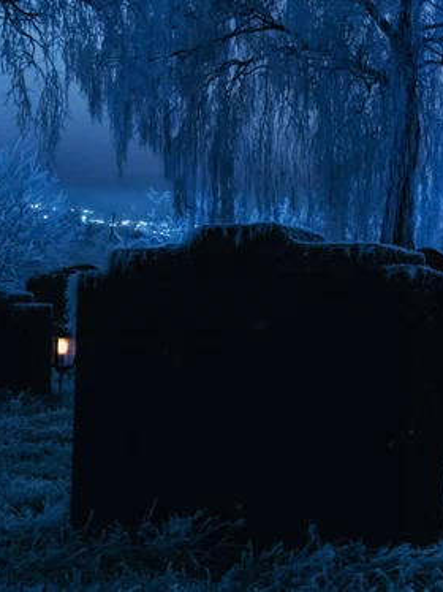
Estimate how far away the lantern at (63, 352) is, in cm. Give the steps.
Edge pixels: (65, 335), (65, 370)
Actual size ≈ 26.8 cm
Apparent size = 370 - 335 = 35 px
Focal length ≈ 810 px
Depth = focal length * actual size / apparent size = 810 * 26.8 / 35 = 620.2 cm
